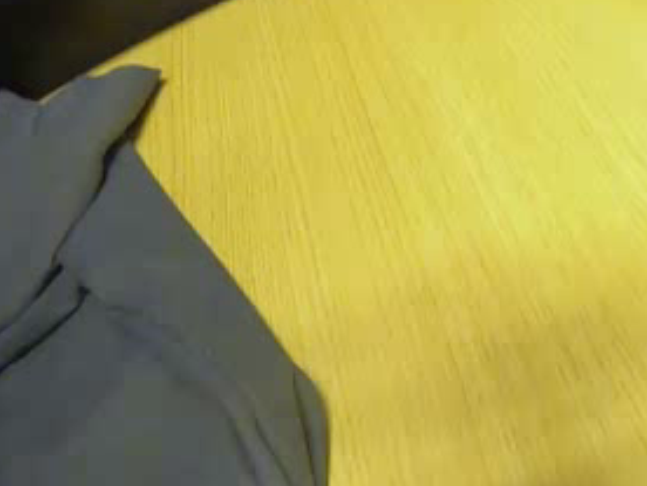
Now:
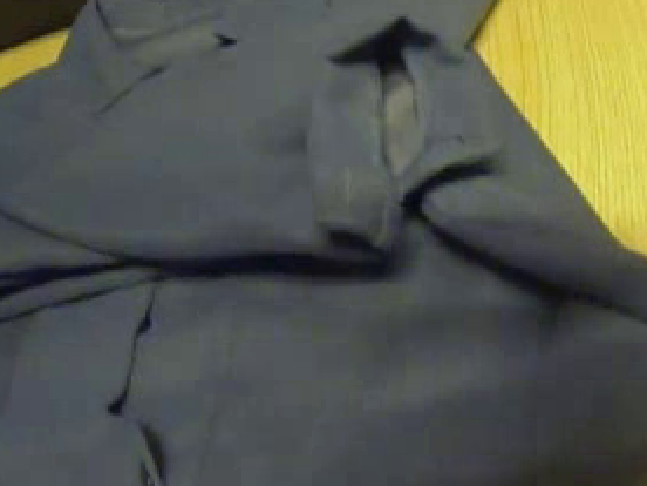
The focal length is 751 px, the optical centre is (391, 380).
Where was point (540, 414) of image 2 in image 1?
[191, 417]
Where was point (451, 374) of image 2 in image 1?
[133, 410]
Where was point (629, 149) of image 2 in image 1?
[249, 186]
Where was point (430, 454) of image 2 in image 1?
[126, 472]
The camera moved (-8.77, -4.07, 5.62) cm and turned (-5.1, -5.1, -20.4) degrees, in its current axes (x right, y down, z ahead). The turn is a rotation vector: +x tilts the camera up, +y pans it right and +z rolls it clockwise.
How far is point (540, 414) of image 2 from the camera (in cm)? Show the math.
In image 1: (191, 417)
Lens distortion: small
With the camera's turn undone = (191, 417) rotated by (5.1, 5.1, 20.4) degrees = (271, 292)
Shift in x = 271 - 540 = -269 px
Pixels from centre = 271 - 391 = -120 px
Depth = (focal length * move right - pixels from centre * move ahead) / shift = (751 * (-8.77) - (-120) * 5.62) / (-269) = (-6586.27 - (-674.4)) / (-269) = -5911.87 / (-269) = 22.0 cm
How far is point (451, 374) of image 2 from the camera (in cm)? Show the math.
In image 1: (133, 410)
Lens distortion: too large to triangulate
Estimated depth ≈ 23.1 cm
